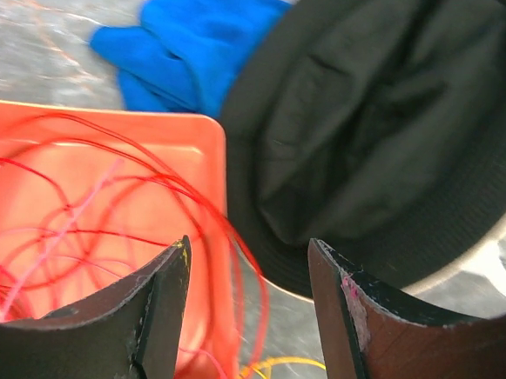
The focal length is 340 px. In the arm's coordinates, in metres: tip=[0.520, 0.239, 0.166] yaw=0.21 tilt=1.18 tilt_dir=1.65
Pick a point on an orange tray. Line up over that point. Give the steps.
Orange tray: pixel (16, 198)
Where the gripper would land: (196, 272)
Gap right in the picture ≈ -0.135 m
Gap up in the picture ≈ 0.049 m
Picture right, in the arm's axes = (cos(yaw), sin(yaw)) = (cos(0.21), sin(0.21)) = (0.978, 0.208)
Picture up, in the arm's axes = (-sin(yaw), cos(yaw)) = (-0.208, 0.978)
Move = gap right · picture right + gap up · picture up = -0.135 · (0.978, 0.208) + 0.049 · (-0.208, 0.978) = (-0.142, 0.020) m
Goal = tip + move = (0.520, 0.239) + (-0.142, 0.020) = (0.378, 0.259) m
Distance to move = √((-0.142)² + 0.020²) = 0.143 m
Lined up before moving (within 0.02 m)? 0.143 ≥ 0.02, so no
